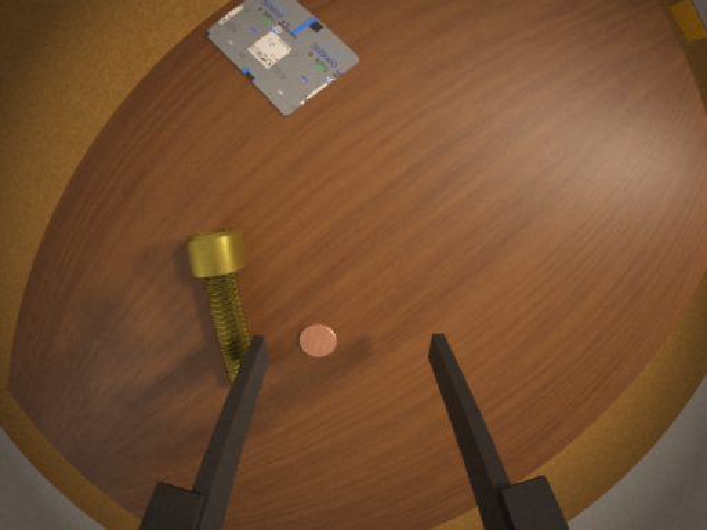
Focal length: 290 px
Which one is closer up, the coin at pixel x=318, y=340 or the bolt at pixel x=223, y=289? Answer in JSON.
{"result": "bolt"}
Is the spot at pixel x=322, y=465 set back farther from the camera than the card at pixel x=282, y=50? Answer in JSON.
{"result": true}
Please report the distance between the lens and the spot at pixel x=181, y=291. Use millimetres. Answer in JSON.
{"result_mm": 160}
